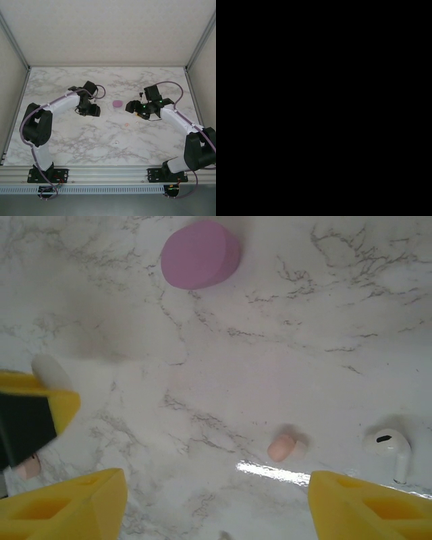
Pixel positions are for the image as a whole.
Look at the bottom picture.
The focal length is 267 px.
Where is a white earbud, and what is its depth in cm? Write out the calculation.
Position in the image: (390, 449)
Edge pixels: (376, 433), (408, 468)
Span in the image = √((408 − 376)² + (468 − 433)²) = 47 px
Actual span ≈ 2.8 cm
Depth = focal length × actual span / span in the image = 267 × 2.8 / 47 = 15.9 cm
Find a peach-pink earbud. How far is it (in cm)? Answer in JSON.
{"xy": [283, 447], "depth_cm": 18.2}
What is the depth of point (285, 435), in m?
0.187
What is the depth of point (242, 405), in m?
0.209
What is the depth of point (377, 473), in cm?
16.2
